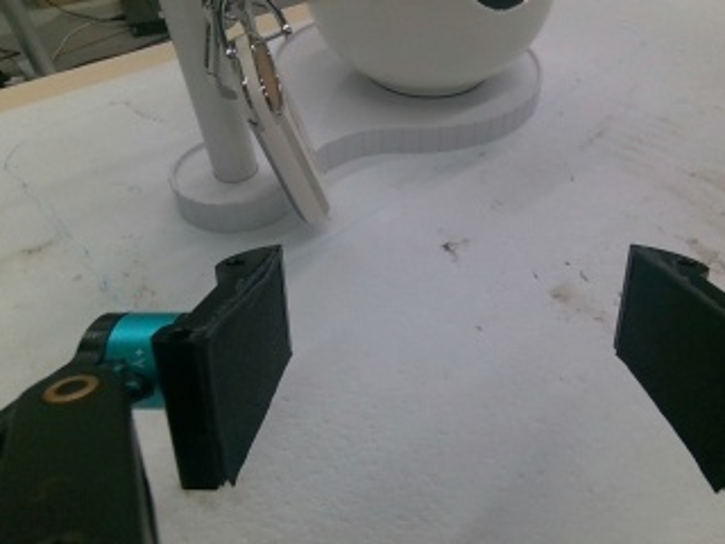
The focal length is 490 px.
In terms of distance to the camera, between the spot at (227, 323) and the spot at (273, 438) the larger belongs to the spot at (273, 438).
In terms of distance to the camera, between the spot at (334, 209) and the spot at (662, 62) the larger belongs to the spot at (662, 62).
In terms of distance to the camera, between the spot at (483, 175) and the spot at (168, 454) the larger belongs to the spot at (483, 175).
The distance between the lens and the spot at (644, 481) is 0.14 m.
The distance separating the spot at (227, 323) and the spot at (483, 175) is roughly 0.20 m.
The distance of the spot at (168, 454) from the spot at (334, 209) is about 0.13 m.
